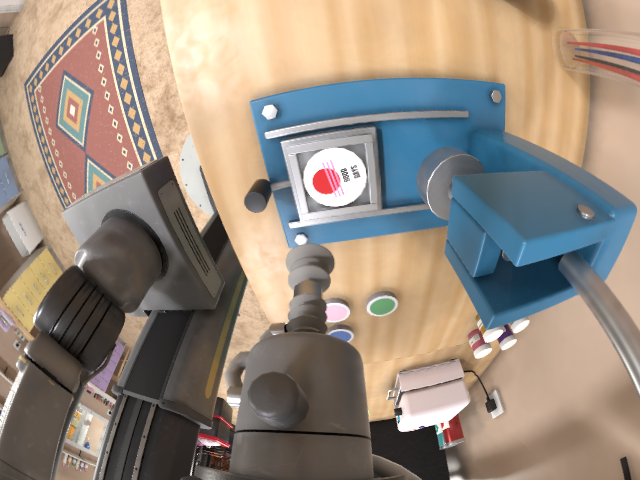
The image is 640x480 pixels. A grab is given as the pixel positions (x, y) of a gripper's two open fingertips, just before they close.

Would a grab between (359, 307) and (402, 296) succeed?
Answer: Yes

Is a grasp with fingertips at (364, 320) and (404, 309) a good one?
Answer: No

